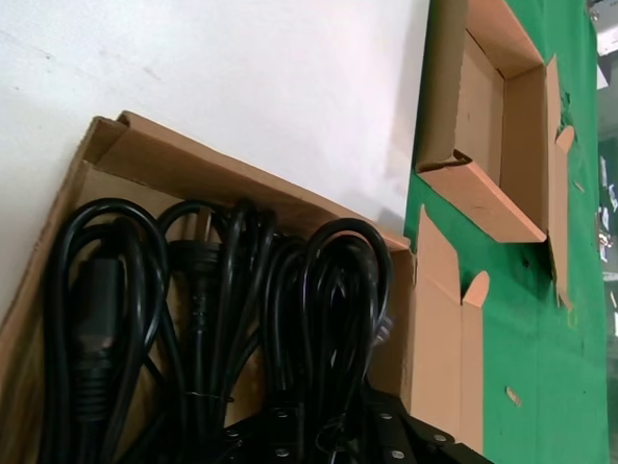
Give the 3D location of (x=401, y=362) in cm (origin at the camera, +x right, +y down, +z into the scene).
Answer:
(5.4, 7.6, 23.7)

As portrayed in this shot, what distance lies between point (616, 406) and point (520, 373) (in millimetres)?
3194

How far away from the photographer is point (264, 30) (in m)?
0.27

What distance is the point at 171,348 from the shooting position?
0.584 feet

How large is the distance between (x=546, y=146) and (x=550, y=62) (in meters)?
0.14

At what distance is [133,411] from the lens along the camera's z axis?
0.18 m

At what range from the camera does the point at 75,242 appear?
16.0 centimetres

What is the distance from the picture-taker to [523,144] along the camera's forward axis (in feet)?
1.64

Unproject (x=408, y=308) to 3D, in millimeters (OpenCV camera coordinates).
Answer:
(59, 45, 244)

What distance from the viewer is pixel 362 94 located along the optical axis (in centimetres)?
32.8

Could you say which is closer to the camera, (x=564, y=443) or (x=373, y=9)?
(x=373, y=9)

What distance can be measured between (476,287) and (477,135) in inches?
7.27

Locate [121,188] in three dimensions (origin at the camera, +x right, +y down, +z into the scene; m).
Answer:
(-0.086, -0.020, 0.187)

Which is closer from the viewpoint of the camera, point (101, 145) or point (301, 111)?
point (101, 145)

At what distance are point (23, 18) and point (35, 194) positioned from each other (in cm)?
7.7

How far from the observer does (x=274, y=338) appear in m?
0.17

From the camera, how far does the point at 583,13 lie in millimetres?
870

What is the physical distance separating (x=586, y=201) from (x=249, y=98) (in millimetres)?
706

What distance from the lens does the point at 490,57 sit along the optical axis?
524 millimetres

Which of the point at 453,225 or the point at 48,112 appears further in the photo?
the point at 453,225

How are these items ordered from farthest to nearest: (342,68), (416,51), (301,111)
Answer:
(416,51)
(342,68)
(301,111)

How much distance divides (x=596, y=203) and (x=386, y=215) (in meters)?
0.65

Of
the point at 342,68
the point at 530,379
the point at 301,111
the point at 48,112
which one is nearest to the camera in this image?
the point at 48,112
